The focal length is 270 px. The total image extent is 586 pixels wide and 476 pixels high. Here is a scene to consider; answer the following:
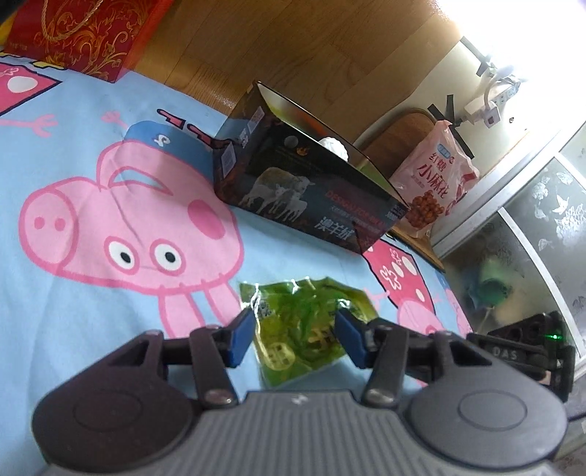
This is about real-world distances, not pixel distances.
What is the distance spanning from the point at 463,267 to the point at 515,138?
0.434 meters

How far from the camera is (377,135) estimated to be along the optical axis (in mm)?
502

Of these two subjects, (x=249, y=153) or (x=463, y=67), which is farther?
(x=463, y=67)

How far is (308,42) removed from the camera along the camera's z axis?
335mm

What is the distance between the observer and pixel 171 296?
13.9 centimetres

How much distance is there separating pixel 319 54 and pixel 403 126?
0.229 metres

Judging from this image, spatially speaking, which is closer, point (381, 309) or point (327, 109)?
point (381, 309)

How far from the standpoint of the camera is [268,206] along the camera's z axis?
0.789ft

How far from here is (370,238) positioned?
32.1cm

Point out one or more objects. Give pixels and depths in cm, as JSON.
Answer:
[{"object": "blanket", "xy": [91, 274], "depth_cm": 11.0}]

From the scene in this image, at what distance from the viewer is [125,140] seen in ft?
0.599

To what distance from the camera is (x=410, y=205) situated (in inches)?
20.54

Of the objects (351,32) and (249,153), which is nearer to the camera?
(249,153)

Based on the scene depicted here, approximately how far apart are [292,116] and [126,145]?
0.634ft

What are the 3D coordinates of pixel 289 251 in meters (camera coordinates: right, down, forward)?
(-0.009, 0.000, 0.241)

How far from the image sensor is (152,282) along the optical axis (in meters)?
0.136

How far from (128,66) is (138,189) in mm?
246

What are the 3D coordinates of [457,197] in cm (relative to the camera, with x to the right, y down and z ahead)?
(36.9, -12.7, 55.3)
